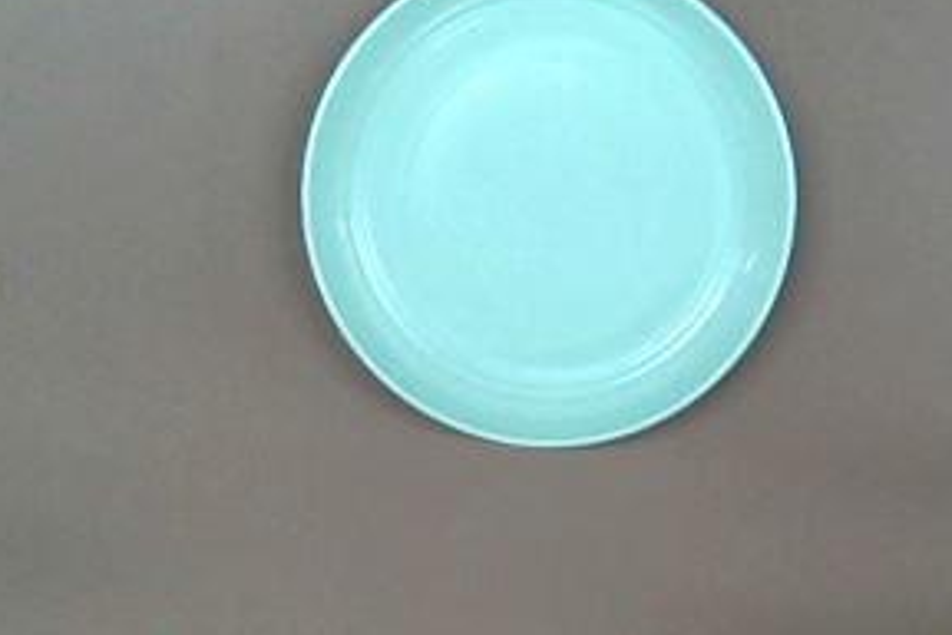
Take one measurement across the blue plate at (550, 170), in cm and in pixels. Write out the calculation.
Real span ≈ 19.8 cm
Opposite edges: (305, 198), (794, 198)
Span in pixels = 794 − 305 = 489 px
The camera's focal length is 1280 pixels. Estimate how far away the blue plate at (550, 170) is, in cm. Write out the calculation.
Distance = focal length × real span / span in pixels = 1280 × 19.8 / 489 = 51.8 cm
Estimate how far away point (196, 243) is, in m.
0.55
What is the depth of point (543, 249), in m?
0.54
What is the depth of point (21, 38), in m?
0.53
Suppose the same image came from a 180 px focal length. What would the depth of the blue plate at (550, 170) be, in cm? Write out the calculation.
Distance = focal length × real span / span in pixels = 180 × 19.8 / 489 = 7.3 cm
